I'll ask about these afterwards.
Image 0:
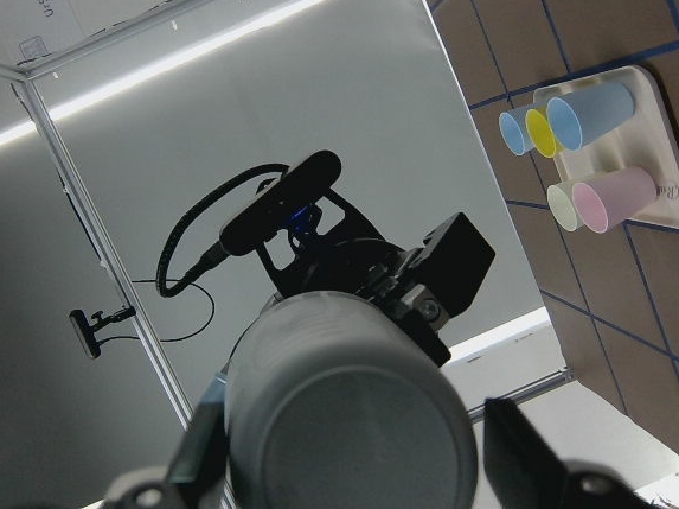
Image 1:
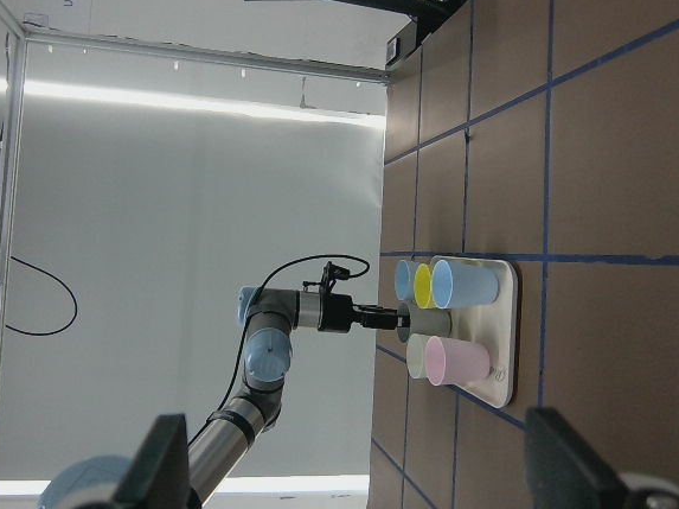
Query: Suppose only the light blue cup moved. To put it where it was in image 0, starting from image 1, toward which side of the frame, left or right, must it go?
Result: right
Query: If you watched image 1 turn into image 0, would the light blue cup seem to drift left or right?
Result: right
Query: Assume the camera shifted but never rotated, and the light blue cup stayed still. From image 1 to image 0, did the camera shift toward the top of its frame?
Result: no
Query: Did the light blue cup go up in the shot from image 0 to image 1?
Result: no
